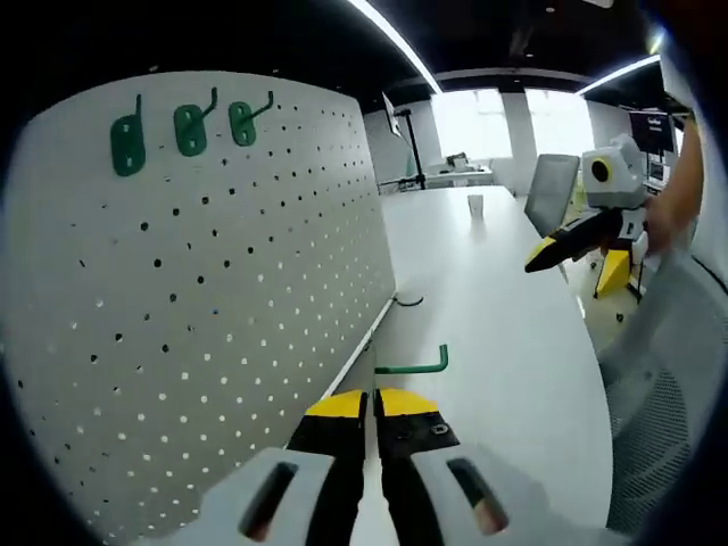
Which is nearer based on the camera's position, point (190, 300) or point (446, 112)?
point (190, 300)

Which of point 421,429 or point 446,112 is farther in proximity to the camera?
point 446,112

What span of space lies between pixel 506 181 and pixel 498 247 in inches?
214.58

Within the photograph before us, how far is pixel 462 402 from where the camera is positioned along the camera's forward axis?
0.23 metres

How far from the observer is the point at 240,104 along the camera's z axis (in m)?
0.15

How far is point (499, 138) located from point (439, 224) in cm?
539.3

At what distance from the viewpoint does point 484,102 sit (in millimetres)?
4061

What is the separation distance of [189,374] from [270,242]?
5.18 inches

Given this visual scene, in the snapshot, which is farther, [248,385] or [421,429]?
[248,385]

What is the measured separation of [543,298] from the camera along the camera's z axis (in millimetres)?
348

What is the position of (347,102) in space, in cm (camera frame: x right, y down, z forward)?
(-3.0, -26.7, 29.7)

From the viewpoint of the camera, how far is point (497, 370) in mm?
255

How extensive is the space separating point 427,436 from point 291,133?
267 millimetres

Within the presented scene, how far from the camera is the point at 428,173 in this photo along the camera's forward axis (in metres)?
3.78

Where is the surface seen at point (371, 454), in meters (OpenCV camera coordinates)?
(0.004, 0.180, 0.197)

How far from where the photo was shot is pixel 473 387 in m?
0.24

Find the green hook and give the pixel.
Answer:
[421,369]

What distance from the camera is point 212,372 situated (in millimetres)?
147
